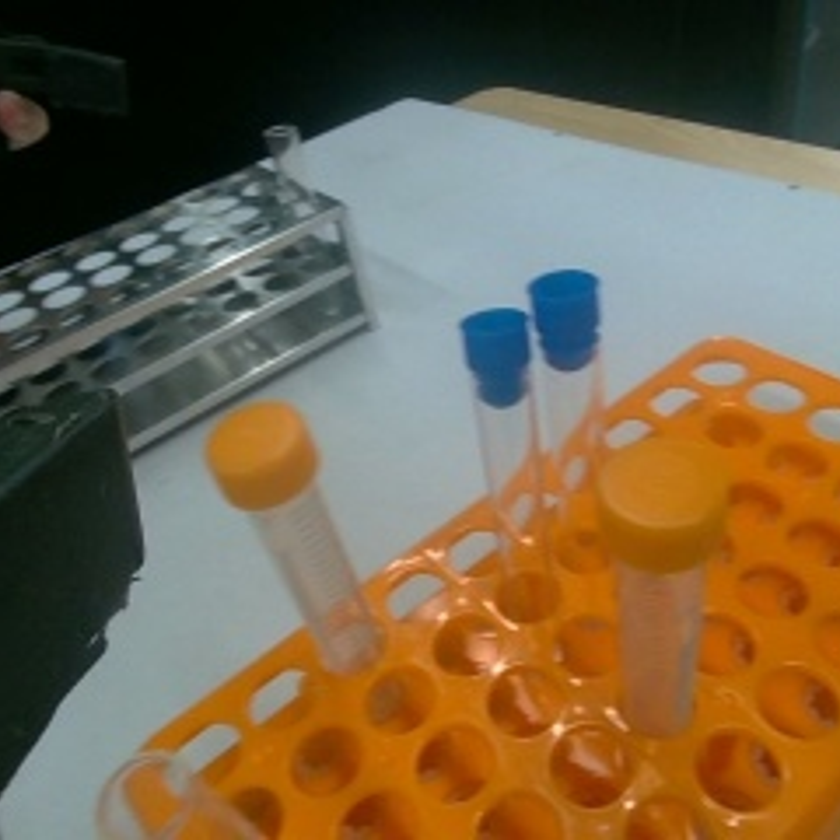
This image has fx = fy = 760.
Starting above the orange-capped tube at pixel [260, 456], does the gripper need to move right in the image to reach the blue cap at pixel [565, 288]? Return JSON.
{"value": "yes"}
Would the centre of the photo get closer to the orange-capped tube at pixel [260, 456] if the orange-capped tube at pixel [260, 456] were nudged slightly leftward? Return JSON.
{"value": "no"}
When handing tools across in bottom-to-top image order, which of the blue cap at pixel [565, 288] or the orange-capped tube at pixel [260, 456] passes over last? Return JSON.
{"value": "the blue cap"}
